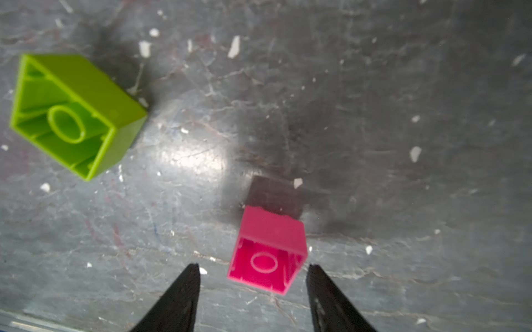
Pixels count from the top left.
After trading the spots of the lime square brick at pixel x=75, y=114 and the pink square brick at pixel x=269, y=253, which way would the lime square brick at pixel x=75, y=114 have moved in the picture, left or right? right
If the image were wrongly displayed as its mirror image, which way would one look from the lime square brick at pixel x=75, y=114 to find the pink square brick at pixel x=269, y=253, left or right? left
